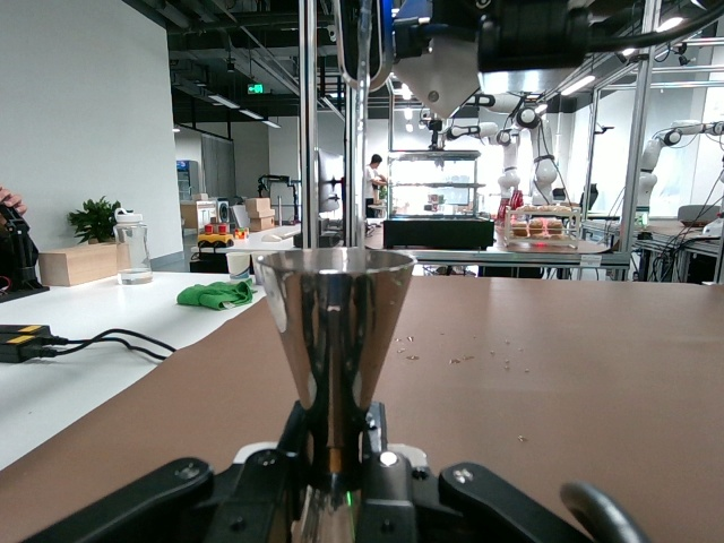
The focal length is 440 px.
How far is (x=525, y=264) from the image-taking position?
1.819 meters

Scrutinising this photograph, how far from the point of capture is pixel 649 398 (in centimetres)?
53.2

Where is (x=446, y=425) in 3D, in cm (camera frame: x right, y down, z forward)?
(8.6, 16.0, 46.7)

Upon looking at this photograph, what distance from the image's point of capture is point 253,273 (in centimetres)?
128.8

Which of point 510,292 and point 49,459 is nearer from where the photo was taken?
point 49,459

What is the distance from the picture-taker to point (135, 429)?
45.6cm

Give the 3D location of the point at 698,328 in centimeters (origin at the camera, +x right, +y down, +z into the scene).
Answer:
(61.5, 9.6, 80.2)

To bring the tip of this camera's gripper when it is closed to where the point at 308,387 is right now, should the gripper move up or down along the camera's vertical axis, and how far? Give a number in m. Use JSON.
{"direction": "up", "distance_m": 0.030}

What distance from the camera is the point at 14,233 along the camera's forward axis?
1.091 meters

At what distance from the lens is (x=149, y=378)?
0.581 meters

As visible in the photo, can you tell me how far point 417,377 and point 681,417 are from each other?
303mm

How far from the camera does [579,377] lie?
59.2 cm

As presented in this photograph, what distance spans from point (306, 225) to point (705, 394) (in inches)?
42.56

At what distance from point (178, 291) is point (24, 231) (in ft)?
1.387

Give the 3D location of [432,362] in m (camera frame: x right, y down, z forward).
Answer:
(0.099, 0.127, 0.644)

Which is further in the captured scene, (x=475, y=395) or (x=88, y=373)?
(x=88, y=373)

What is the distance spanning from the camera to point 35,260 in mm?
1154

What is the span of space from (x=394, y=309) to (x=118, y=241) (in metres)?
1.327

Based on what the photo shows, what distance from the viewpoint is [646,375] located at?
0.601 metres

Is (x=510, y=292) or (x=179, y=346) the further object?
(x=510, y=292)

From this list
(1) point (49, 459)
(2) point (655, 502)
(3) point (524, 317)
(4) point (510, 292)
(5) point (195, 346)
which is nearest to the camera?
(2) point (655, 502)

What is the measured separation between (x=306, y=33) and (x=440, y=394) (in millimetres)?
1066

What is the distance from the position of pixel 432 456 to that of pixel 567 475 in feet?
0.391

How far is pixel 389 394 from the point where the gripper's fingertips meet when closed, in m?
0.389

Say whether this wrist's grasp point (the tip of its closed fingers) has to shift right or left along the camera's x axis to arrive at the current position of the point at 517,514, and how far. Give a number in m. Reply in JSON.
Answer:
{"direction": "right", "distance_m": 0.044}

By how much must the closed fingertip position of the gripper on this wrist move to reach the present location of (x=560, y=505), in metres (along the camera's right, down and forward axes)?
(0.167, 0.122, 0.185)

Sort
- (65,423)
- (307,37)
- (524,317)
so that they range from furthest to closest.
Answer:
(307,37) > (524,317) > (65,423)
